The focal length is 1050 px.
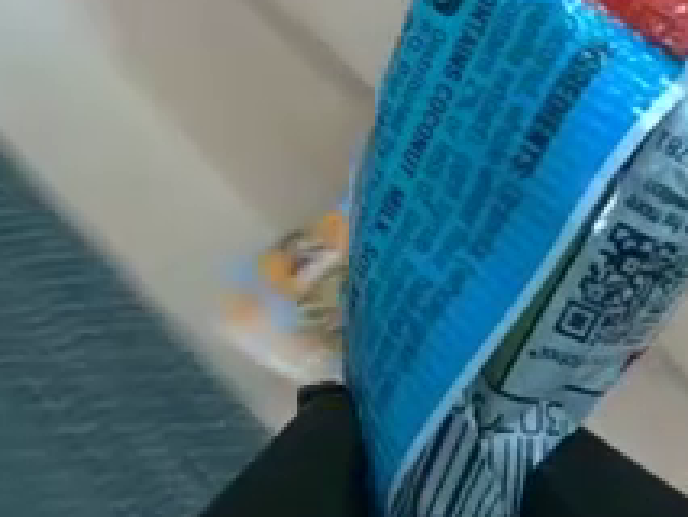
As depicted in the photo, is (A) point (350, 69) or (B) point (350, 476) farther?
(A) point (350, 69)

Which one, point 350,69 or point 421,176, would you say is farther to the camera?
point 350,69

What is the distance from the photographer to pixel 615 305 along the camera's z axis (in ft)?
0.245

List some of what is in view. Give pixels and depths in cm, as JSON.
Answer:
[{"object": "blue-and-red granola bar", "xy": [560, 237], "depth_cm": 7.3}]

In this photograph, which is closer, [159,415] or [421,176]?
[421,176]

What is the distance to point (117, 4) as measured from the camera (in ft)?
1.079

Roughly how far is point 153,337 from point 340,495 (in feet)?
0.845

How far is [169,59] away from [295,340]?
9.6 centimetres

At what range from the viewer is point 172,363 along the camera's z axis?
32.8 cm

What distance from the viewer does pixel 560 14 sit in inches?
2.94

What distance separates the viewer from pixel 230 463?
324 millimetres

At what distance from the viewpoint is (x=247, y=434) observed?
0.323 m

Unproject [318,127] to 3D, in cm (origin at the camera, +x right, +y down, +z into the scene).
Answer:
(-0.8, -3.9, 31.3)

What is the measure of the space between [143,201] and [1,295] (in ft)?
0.194

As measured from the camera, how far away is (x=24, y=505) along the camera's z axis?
1.127ft

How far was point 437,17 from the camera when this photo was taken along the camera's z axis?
82mm

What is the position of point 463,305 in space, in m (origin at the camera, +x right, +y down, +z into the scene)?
(0.009, 0.003, 0.078)
